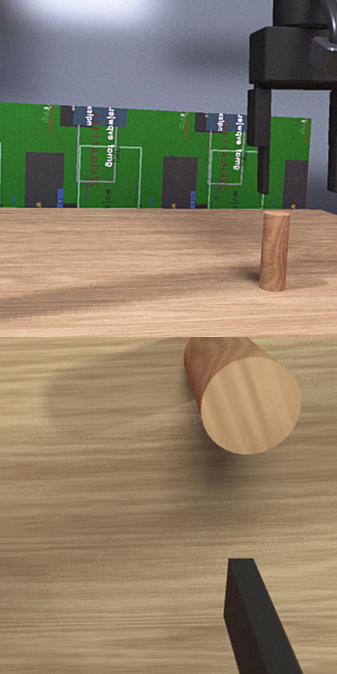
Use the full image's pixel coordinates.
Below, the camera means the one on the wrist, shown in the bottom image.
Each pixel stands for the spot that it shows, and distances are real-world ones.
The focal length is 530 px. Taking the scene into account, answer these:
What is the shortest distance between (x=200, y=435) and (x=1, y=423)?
78 mm

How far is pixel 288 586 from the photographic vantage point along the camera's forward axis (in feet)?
0.79

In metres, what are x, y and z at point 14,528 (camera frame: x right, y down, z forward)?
(-0.066, 0.010, 0.223)

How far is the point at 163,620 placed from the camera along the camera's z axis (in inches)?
9.67

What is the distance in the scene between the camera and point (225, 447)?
0.14 m

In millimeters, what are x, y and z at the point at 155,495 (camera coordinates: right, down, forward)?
(-5, -4, 219)

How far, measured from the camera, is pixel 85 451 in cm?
21.0

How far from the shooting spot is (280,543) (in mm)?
231

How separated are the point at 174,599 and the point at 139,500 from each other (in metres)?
0.05

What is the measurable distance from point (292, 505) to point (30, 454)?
109 millimetres

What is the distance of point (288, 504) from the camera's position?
8.77 inches

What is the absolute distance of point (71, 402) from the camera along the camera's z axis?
0.20 m

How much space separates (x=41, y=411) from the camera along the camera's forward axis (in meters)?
0.20
